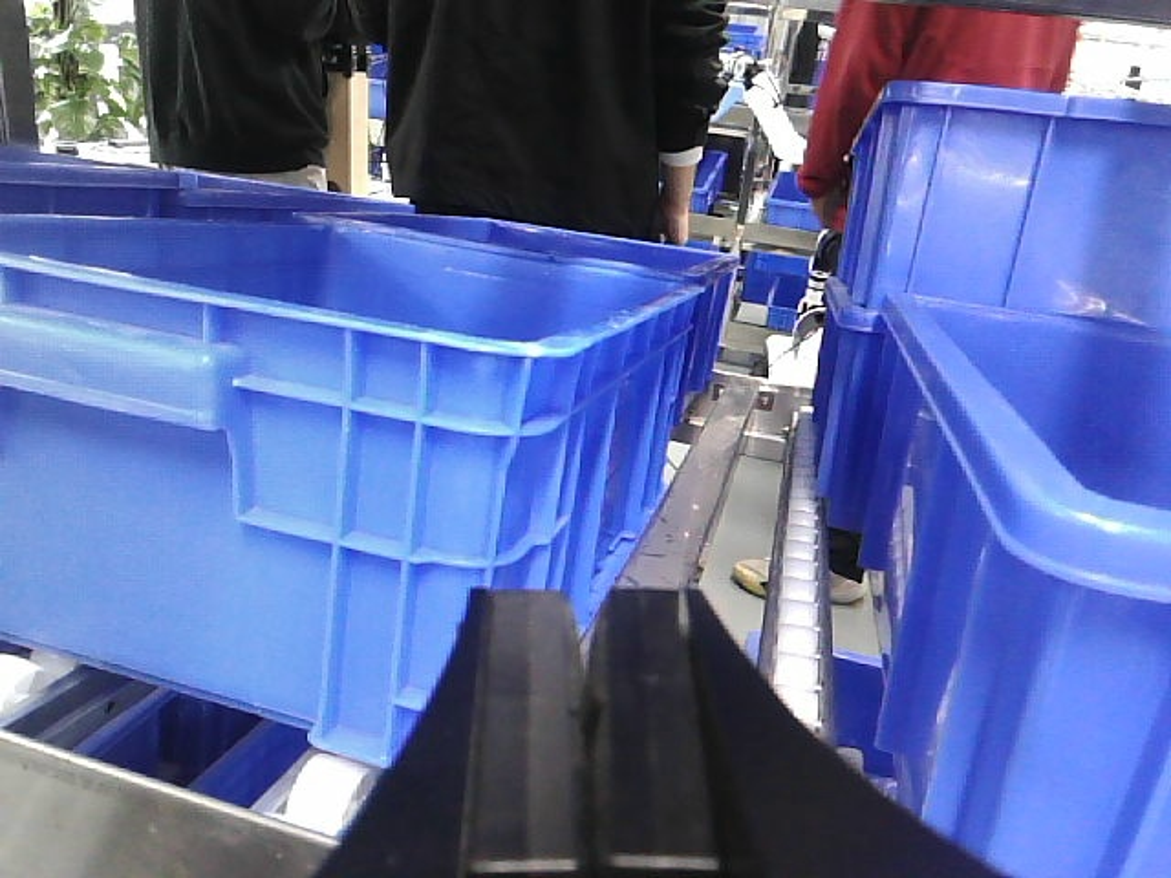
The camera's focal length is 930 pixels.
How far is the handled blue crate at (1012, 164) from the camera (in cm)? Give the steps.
Real size ≈ 12.7 cm
Opposite edges: (1005, 289), (1017, 90)
Apparent size = √((1017 - 1005)² + (289 - 90)²) = 199 px
Distance = focal length · real size / apparent size = 930 · 12.7 / 199 = 59.4 cm
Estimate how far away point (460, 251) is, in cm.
69.3
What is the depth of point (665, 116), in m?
1.32
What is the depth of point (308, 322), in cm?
28.7
